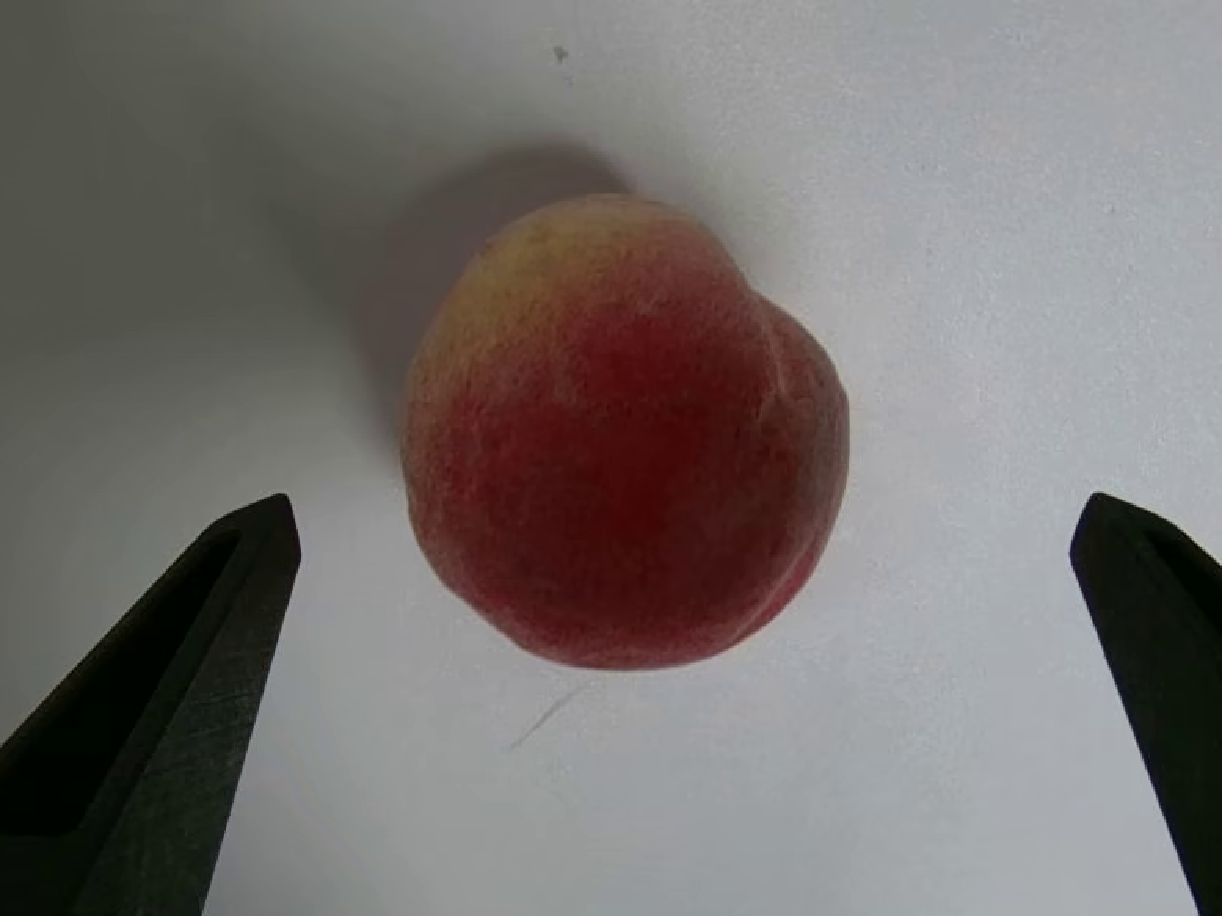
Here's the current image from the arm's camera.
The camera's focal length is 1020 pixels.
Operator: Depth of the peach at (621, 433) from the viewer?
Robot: 13.1 cm
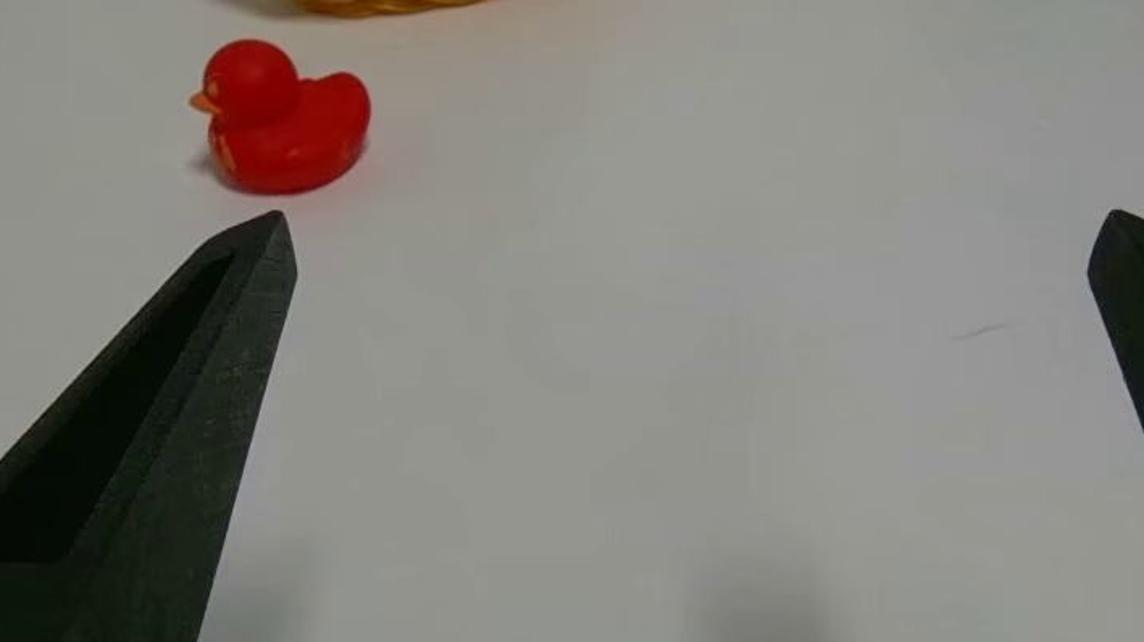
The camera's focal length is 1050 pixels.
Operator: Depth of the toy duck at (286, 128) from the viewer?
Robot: 31.4 cm
